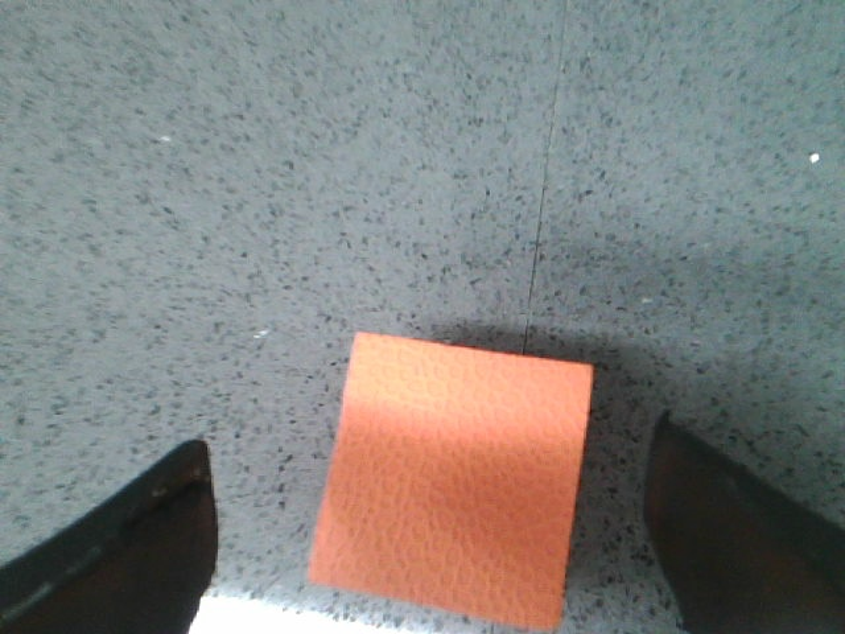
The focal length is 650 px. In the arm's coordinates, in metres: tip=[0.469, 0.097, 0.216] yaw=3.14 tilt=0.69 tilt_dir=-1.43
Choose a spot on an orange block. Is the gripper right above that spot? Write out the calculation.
Orange block: pixel (446, 511)
Where the gripper would land: (455, 490)
Gap right in the picture ~ -0.002 m
Gap up in the picture ~ -0.005 m
Picture right, in the arm's axes = (cos(yaw), sin(yaw)) = (cos(3.14), sin(3.14)) = (-1.000, 0.002)
Picture up, in the arm's axes = (-sin(yaw), cos(yaw)) = (-0.002, -1.000)
Move = gap right * picture right + gap up * picture up = -0.002 * (-1.000, 0.002) + (-0.005) * (-0.002, -1.000) = (0.002, 0.005) m
Goal = tip + move = (0.469, 0.097) + (0.002, 0.005) = (0.471, 0.102) m
Distance to move = sqrt(0.002**2 + 0.005**2) = 0.005 m
Lined up (within 0.02 m)? 0.005 < 0.02, so yes
